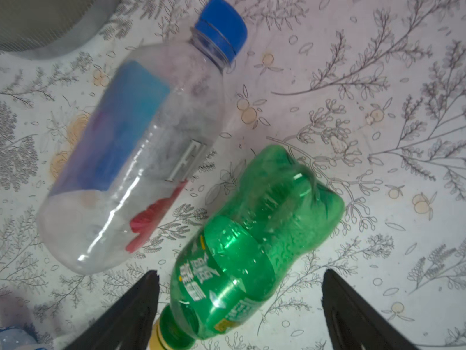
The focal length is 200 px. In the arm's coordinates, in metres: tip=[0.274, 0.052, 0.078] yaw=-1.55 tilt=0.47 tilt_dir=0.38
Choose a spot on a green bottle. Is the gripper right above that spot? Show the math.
Green bottle: pixel (252, 242)
Where the gripper would land: (244, 278)
Error right in the picture ≈ 0.004 m
Error up in the picture ≈ 0.016 m
Picture right, in the arm's axes = (cos(yaw), sin(yaw)) = (cos(-1.55), sin(-1.55)) = (0.021, -1.000)
Picture up, in the arm's axes = (-sin(yaw), cos(yaw)) = (1.000, 0.021)
Move = error right × picture right + error up × picture up = 0.004 × (0.021, -1.000) + 0.016 × (1.000, 0.021) = (0.016, -0.004) m
New position = tip + move = (0.274, 0.052) + (0.016, -0.004) = (0.290, 0.048) m
Distance to move = √(0.016² + (-0.004)²) = 0.016 m
Lined up (within 0.02 m)? 0.016 < 0.02, so yes
